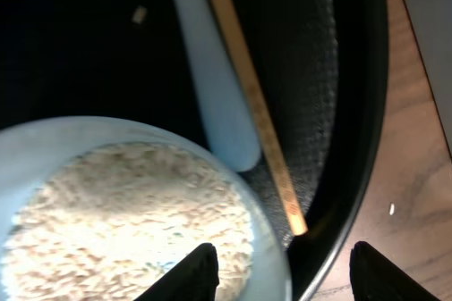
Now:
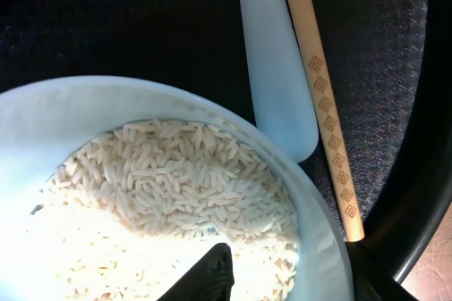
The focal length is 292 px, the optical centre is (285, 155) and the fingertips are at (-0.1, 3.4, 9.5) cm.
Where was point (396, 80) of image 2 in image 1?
[319, 99]
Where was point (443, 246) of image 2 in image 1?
[373, 230]
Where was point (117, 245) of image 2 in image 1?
[93, 254]
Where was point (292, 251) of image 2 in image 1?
[248, 244]
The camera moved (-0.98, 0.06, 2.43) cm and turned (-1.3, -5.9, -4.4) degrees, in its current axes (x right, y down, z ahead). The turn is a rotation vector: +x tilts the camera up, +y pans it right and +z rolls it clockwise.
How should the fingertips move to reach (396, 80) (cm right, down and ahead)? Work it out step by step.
Same point in image 1: (319, 99)
Lens distortion: small
With the camera's turn undone = (319, 99) rotated by (1.3, 5.9, 4.4) degrees = (355, 95)
Shift in x = 355 - 396 = -41 px
Pixels from centre = 355 - 285 = 70 px
Depth = (focal length * move right - pixels from centre * move ahead) / shift = (292 * (-0.98) - 70 * 2.43) / (-41) = (-286.16 - 170.1) / (-41) = -456.26 / (-41) = 11.1 cm
Right of the camera = (x - centre x) * depth / focal length = (396 - 285) * 11.1 / 292 = 4.2 cm
Down from the camera = (y - centre y) * depth / focal length = (80 - 155) * 11.1 / 292 = -2.9 cm
From the fingertips = (right, down, depth) - fingertips = (4.2, -2.9, 11.1) - (-0.1, 3.4, 9.5) = (4.3, -6.3, 1.6) cm
Would the fingertips close on that exact spot? no
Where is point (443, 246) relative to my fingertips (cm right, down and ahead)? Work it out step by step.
Same point in image 1: (373, 230)
Lens distortion: small
With the camera's turn undone = (373, 230) rotated by (1.3, 5.9, 4.4) degrees = (400, 233)
Shift in x = 400 - 443 = -43 px
Pixels from centre = 400 - 285 = 115 px
Depth = (focal length * move right - pixels from centre * move ahead) / shift = (292 * (-0.98) - 115 * 2.43) / (-43) = (-286.16 - 279.45) / (-43) = -565.61 / (-43) = 13.2 cm
Right of the camera: about 7.3 cm
Down from the camera: about 4.2 cm
From the fingertips = (right, down, depth) - fingertips = (7.3, 4.2, 13.2) - (-0.1, 3.4, 9.5) = (7.4, 0.8, 3.7) cm
Would the fingertips close on that exact spot? no
